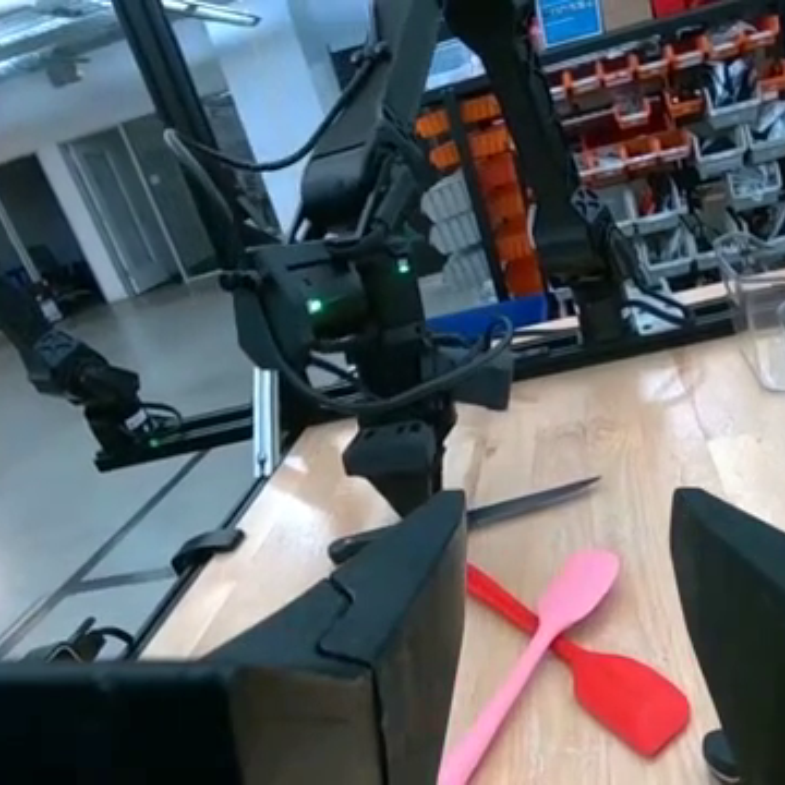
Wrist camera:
Q1. If the black-handled knife at pixel (530, 502) is ranked as less distant from the camera than the red spatula at pixel (633, 701), is that ranking wrong or correct?
A1. wrong

Q2. Rotate the picture 90 degrees clockwise: which edge, top or bottom, is the black-handled knife at pixel (530, 502) now closer to?
A2. bottom

Q3. With pixel columns counted from the left edge, is the pink spatula at pixel (578, 587)'s column minus the centre column negative or positive?
A3. positive

Q4. Which side of the frame, right or left, is free of the black-handled knife at pixel (530, 502)?
A4. left

Q5. If the gripper traveled in a straight line from the camera to each object, which trip would be longer, the black-handled knife at pixel (530, 502) or the red spatula at pixel (633, 701)?
A5. the black-handled knife

Q6. If the gripper moved a little to the left in this view, would it get closer to the red spatula at pixel (633, 701)?
A6. no

